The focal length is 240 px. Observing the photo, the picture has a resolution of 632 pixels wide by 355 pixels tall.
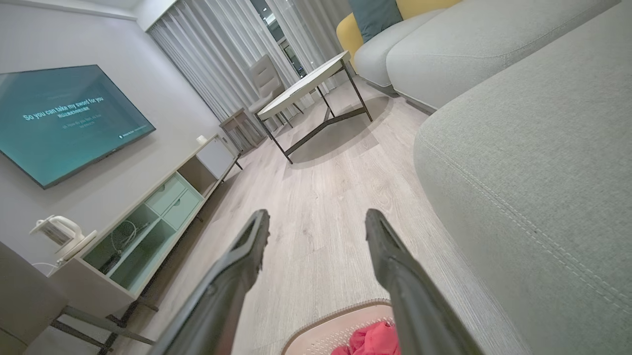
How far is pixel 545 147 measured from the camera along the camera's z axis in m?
0.275

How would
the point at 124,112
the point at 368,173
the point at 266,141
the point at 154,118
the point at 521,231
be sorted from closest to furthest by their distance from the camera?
1. the point at 521,231
2. the point at 368,173
3. the point at 124,112
4. the point at 154,118
5. the point at 266,141

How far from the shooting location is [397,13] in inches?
102.91

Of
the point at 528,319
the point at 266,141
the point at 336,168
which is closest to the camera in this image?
the point at 528,319

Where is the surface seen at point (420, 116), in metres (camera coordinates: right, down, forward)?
(0.592, -0.339, 1.360)

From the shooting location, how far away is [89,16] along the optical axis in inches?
110.71

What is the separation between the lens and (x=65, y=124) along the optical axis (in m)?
1.852

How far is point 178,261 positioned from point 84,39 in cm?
273.6

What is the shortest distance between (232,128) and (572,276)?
13.305 ft

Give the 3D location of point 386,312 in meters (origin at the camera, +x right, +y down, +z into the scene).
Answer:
(0.138, 0.263, 0.467)

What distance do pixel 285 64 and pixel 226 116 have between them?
1329 millimetres

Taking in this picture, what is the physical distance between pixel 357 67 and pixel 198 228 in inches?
88.45

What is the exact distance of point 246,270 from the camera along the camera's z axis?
0.282 ft

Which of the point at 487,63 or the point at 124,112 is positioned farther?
the point at 124,112

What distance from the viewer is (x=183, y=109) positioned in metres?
3.480

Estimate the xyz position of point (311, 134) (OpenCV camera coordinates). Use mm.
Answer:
(-33, -352, 2055)

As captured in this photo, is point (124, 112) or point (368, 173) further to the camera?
point (124, 112)

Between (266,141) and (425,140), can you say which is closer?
(425,140)

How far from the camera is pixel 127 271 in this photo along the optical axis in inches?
59.14

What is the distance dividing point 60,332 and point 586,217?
6.647 ft

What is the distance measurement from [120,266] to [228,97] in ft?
10.580

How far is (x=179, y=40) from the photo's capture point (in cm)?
377.3

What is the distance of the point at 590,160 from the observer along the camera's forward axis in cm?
22.9
